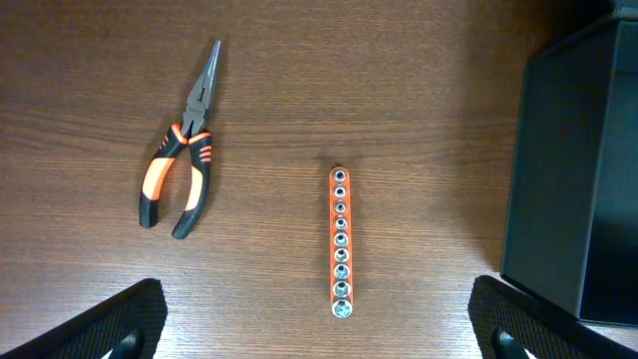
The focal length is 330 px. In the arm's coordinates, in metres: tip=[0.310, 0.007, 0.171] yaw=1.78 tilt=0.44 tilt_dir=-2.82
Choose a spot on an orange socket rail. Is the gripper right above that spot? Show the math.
Orange socket rail: at (340, 239)
Where the gripper would land: (329, 216)
Gap right in the picture ≈ 0.009 m
Gap up in the picture ≈ -0.018 m
Picture right, in the arm's axes = (cos(yaw), sin(yaw)) = (cos(1.78), sin(1.78)) = (-0.208, 0.978)
Picture up, in the arm's axes = (-sin(yaw), cos(yaw)) = (-0.978, -0.208)
Move = gap right × picture right + gap up × picture up = 0.009 × (-0.208, 0.978) + (-0.018) × (-0.978, -0.208) = (0.016, 0.013) m
Target = tip + move = (0.310, 0.007) + (0.016, 0.013) = (0.326, 0.020) m
Distance to move = √(0.016² + 0.013²) = 0.021 m
Lined up (within 0.02 m)? 0.021 ≥ 0.02, so no
